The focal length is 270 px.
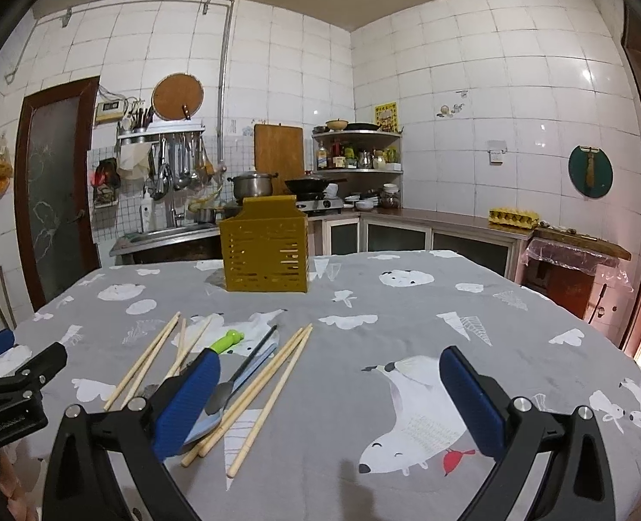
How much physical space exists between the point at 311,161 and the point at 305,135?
0.765ft

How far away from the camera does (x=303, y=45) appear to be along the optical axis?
181.7cm

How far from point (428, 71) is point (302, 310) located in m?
2.231

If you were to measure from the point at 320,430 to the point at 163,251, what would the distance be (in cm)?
123.6

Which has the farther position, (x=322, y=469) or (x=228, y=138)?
(x=228, y=138)

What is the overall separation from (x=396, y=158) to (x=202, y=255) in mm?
1691

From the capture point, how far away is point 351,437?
17.2 centimetres

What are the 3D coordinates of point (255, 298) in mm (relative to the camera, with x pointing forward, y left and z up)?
(440, 111, -64)

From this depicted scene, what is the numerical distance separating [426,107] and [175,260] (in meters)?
2.067

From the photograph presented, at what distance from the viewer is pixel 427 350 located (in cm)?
27.8

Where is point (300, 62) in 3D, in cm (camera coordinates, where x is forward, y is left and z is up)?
(185.6, 19.0, 173.8)

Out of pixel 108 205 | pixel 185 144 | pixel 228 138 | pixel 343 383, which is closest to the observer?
pixel 343 383

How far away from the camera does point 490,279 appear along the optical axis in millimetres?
479

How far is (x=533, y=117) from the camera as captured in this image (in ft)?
3.708

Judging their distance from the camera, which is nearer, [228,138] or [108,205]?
[108,205]

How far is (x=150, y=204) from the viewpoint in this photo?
4.546ft

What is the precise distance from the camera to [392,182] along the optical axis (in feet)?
7.206

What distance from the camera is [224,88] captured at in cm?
154.1

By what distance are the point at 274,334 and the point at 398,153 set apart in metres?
2.128

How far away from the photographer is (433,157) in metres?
1.836

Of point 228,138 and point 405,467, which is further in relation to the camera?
point 228,138

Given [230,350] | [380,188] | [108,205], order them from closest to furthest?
[230,350], [108,205], [380,188]

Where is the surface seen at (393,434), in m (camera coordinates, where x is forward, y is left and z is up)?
(0.170, -0.057, -0.136)
